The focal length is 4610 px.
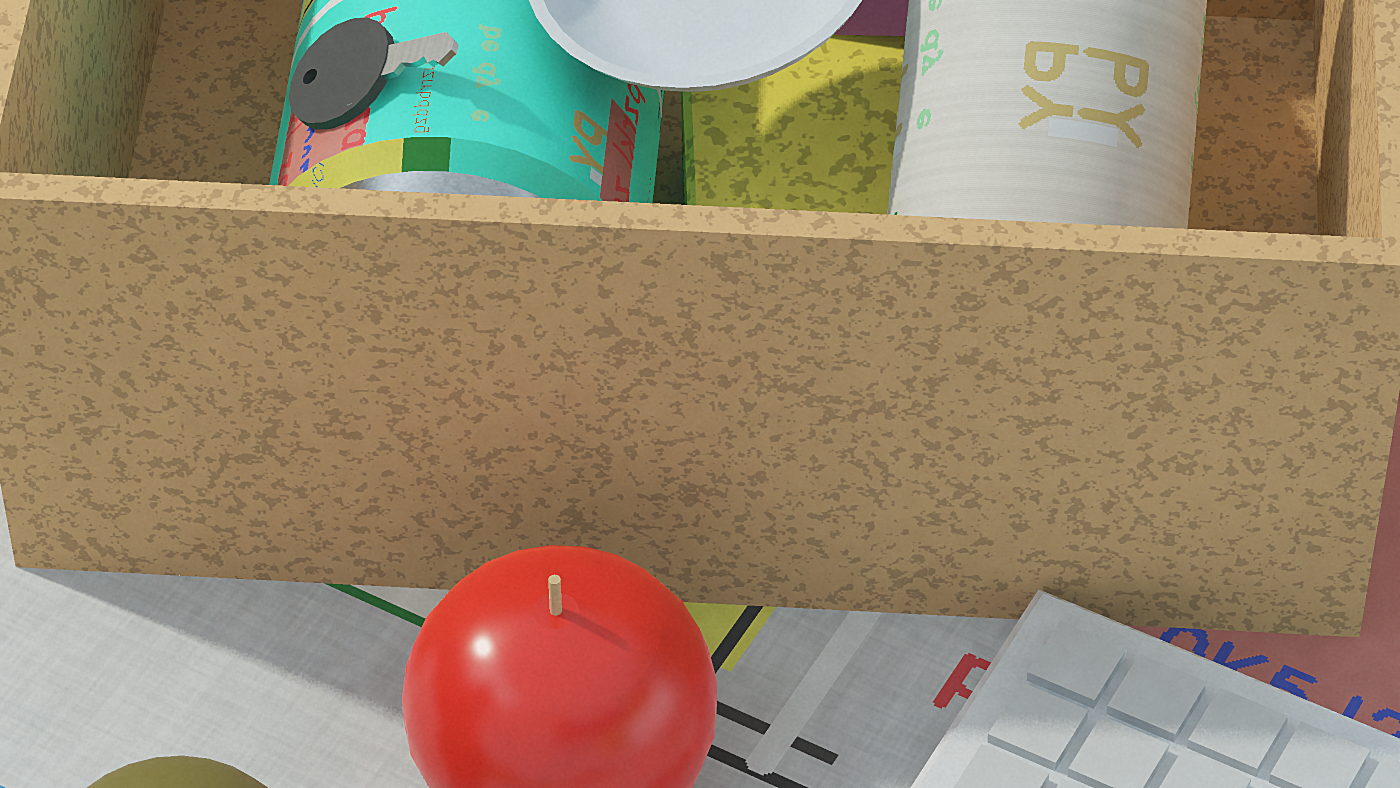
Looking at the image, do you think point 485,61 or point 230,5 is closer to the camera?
point 485,61

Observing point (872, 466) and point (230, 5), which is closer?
point (872, 466)

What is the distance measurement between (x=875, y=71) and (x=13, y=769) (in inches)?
10.14

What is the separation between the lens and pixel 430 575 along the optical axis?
40.38 inches

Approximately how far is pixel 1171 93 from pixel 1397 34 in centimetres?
5.5

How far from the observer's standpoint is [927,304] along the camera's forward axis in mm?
948

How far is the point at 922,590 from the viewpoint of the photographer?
1.02 meters

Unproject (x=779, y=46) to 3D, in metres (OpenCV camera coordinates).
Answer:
(0.018, -0.077, 1.023)

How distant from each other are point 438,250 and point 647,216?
4.4 centimetres

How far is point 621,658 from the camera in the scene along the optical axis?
0.94 m

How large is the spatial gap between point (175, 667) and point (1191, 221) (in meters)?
0.27

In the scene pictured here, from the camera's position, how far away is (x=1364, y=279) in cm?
93.3

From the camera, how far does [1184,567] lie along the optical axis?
1005 millimetres

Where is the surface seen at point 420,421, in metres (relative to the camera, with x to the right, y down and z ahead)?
(-0.060, 0.006, 0.987)

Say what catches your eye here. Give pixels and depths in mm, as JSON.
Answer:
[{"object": "key", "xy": [356, 69], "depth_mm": 1012}]

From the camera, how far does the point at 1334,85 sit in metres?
1.07

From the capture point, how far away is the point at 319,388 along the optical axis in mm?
981
